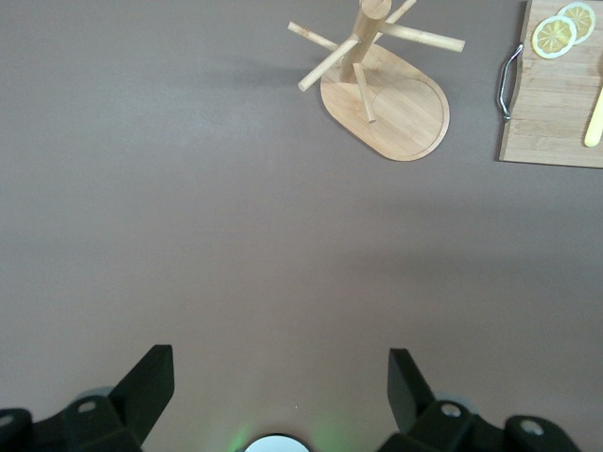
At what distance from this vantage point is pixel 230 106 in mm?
594

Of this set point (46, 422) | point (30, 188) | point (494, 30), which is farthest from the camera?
point (30, 188)

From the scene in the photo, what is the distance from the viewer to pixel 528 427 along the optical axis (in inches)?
3.69

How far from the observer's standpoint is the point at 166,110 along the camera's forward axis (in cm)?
59.7

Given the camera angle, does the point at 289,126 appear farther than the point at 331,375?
No

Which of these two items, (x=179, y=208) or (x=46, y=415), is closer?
(x=179, y=208)

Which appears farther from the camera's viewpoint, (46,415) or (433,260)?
(46,415)

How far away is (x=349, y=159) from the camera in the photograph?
60.6 centimetres

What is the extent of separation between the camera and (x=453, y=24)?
22.09 inches

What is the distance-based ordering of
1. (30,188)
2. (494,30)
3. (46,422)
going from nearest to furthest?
(46,422) → (494,30) → (30,188)

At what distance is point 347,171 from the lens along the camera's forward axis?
61.0 cm

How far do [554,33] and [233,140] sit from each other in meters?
0.51

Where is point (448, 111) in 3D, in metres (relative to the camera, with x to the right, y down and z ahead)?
(0.234, -0.183, 0.580)

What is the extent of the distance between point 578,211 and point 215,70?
2.122ft

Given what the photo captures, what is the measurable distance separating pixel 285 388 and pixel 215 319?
0.621 feet

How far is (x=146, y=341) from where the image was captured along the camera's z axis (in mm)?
681

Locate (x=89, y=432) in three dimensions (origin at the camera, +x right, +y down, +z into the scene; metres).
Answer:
(-0.053, 0.052, 0.091)

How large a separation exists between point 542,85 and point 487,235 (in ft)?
0.81

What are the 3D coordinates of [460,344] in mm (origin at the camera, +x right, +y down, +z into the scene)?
(293, 218, 665)

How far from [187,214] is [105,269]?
0.607 ft

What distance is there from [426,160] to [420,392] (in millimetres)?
541

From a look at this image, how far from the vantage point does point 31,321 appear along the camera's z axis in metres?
0.68

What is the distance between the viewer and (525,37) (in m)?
0.55
